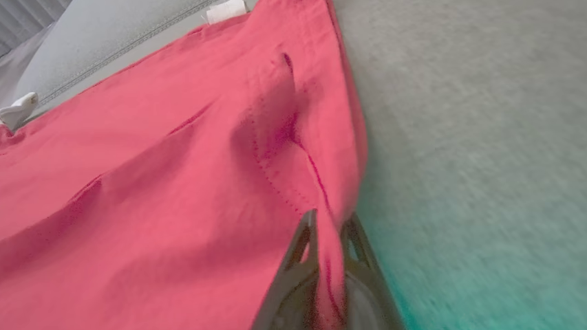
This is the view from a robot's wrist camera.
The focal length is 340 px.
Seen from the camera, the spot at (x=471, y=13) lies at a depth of 6 inches.
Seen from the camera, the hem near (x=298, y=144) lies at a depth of 5 inches.
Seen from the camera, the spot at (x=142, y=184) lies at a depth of 7 inches.
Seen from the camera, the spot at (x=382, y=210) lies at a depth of 4 inches.
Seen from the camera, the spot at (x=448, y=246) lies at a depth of 4 inches.
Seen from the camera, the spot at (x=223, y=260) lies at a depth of 5 inches.
